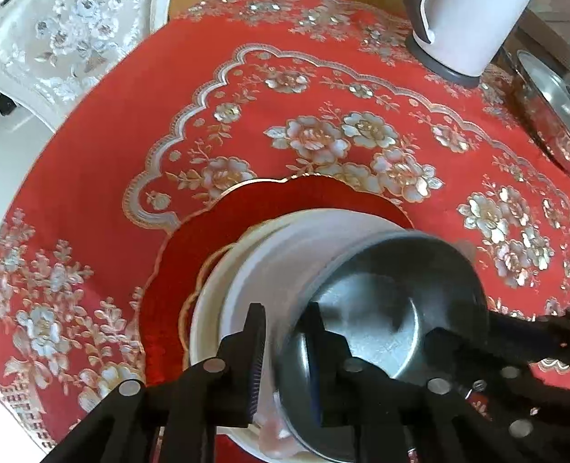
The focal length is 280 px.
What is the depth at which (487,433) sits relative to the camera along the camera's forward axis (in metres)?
0.042

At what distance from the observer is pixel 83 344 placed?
0.175 m

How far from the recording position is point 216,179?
0.768ft

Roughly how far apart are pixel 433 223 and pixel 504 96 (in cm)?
36.1

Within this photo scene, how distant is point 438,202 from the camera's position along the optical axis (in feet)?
0.795

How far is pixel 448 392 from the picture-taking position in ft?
0.195

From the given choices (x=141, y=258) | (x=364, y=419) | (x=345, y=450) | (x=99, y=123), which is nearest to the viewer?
(x=364, y=419)

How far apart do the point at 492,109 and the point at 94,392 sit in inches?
23.42

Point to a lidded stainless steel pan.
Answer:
[562,118]

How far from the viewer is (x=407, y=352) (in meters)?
0.130

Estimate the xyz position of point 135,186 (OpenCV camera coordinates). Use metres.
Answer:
(-0.136, -0.041, 0.228)

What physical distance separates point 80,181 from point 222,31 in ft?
0.935

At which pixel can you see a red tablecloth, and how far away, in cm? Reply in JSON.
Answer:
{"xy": [343, 77], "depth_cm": 29.6}

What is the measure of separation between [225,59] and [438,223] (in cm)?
30.5

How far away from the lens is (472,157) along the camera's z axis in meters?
0.270

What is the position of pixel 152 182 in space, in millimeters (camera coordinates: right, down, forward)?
(-119, -45, 230)

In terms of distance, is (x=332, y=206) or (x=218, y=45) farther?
(x=218, y=45)

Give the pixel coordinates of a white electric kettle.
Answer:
(471,4)

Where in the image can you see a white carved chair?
(70,32)

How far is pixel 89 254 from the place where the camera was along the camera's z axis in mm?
202

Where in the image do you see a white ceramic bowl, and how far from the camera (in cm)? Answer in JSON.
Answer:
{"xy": [280, 255], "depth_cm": 14.6}

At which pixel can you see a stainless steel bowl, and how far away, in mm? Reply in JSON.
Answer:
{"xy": [371, 314], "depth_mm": 130}

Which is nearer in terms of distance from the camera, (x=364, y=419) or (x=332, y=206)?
(x=364, y=419)
